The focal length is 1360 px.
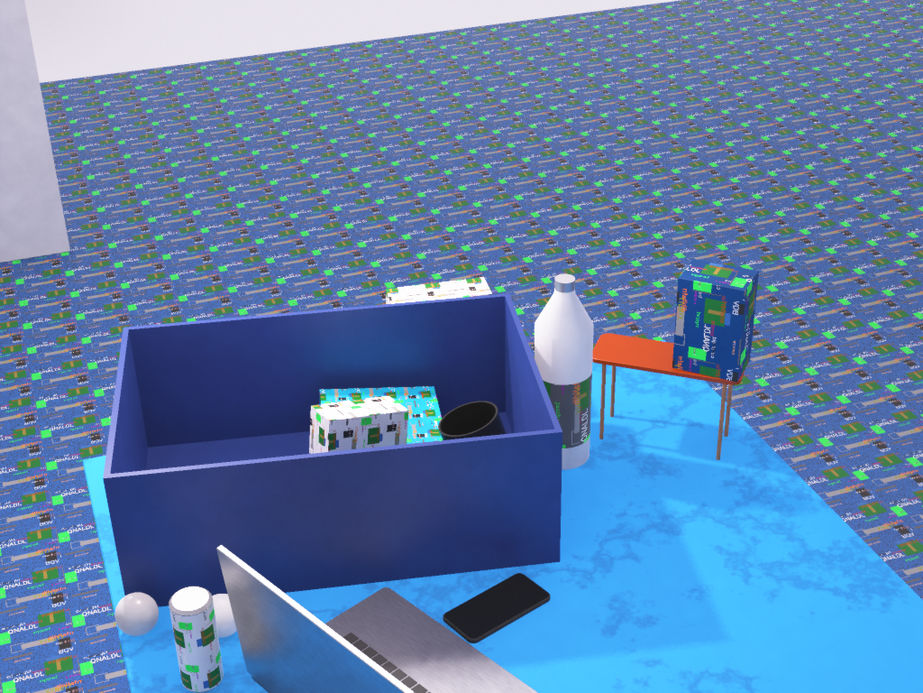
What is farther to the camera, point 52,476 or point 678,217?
point 678,217

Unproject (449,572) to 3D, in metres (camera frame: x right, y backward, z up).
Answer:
(-0.017, -1.906, -0.316)

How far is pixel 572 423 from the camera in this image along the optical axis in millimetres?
2079

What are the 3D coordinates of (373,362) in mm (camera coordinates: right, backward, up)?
(-140, -2174, -25)

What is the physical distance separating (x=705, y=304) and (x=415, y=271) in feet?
8.11

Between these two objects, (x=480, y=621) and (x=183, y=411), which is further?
(x=183, y=411)

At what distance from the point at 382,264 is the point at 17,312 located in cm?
115.5

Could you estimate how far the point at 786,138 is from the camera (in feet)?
17.53

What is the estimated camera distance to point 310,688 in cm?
159.8

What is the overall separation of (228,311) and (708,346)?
2432mm

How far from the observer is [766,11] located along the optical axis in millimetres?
6807

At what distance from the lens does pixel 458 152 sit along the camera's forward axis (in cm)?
528.4

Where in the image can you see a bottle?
(567, 366)

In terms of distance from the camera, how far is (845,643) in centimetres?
177.1

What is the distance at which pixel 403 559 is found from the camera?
6.174ft

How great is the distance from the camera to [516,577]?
1886 mm

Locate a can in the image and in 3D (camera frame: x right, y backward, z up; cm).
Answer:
[196,639], at (-32.4, -167.1, -35.8)

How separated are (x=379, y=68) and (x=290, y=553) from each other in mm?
4595
